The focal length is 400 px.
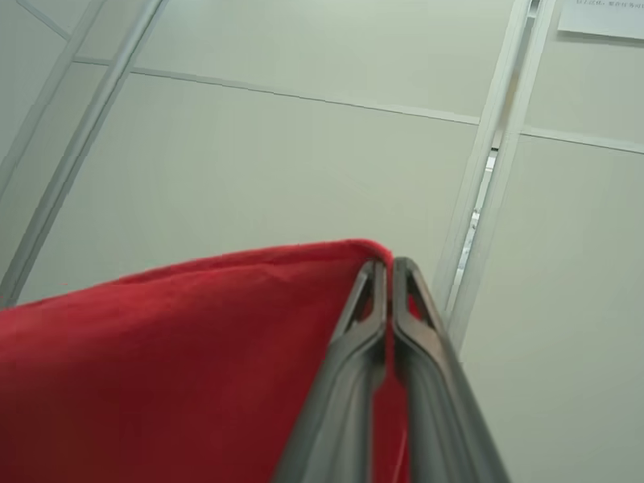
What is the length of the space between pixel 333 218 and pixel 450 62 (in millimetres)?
358

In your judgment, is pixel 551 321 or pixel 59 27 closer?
pixel 551 321

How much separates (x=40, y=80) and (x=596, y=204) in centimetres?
114.0

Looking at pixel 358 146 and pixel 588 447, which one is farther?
pixel 358 146

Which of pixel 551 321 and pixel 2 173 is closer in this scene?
pixel 551 321

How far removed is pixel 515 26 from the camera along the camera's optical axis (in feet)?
2.184

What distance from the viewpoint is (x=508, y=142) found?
62.2 centimetres

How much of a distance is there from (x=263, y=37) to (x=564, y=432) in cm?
86.8

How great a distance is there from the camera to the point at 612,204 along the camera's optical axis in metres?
0.554

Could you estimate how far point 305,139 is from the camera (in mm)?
720

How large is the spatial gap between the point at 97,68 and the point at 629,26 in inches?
41.49

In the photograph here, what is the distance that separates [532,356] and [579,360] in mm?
65

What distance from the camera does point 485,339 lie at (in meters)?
0.568

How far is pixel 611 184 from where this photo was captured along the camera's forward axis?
0.561 m

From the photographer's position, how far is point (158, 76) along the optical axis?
850mm

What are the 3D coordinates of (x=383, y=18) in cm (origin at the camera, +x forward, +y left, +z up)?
(74.8, -11.9, 43.5)

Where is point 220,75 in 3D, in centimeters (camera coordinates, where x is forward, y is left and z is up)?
(80.8, 19.9, 33.0)

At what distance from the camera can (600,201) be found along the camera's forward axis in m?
0.560

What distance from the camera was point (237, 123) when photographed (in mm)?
767

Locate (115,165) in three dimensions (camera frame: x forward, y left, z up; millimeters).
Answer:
(814, 395, 148)

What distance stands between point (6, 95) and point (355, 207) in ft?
2.564
